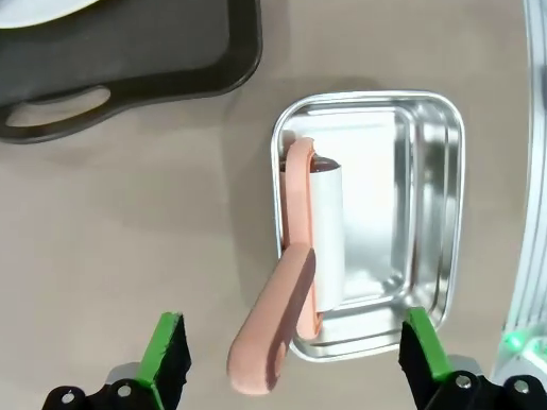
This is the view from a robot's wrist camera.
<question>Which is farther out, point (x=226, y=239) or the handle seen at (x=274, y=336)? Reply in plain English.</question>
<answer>Point (x=226, y=239) is further away.</answer>
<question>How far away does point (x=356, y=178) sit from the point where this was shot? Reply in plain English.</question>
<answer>Maybe 28.5 centimetres.</answer>
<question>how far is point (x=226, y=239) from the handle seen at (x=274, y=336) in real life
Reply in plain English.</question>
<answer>Roughly 14.9 centimetres.</answer>
